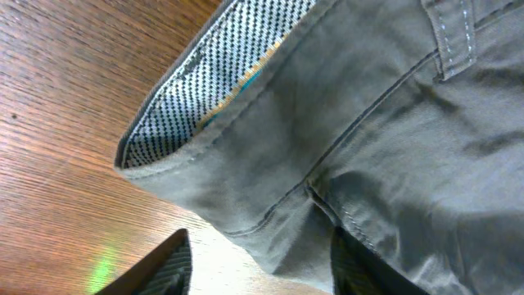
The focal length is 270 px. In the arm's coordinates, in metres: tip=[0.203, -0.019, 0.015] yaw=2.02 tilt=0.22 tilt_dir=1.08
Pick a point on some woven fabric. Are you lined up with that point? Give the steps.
Woven fabric: at (239, 43)
Where the gripper would land: (252, 184)
Gap right in the image ≈ -0.004 m
Gap up in the image ≈ 0.062 m
Image right, in the arm's axes = (cos(yaw), sin(yaw)) = (cos(2.02), sin(2.02)) = (-0.434, 0.901)
Image up, in the arm's axes = (-sin(yaw), cos(yaw)) = (-0.901, -0.434)
Move = gap right × image right + gap up × image up = -0.004 × (-0.434, 0.901) + 0.062 × (-0.901, -0.434) = (-0.054, -0.031) m
New position = tip + move = (0.203, -0.019) + (-0.054, -0.031) = (0.149, -0.050) m
Distance to move = √((-0.054)² + (-0.031)²) = 0.062 m
Lined up (within 0.02 m)? 0.062 ≥ 0.02, so no
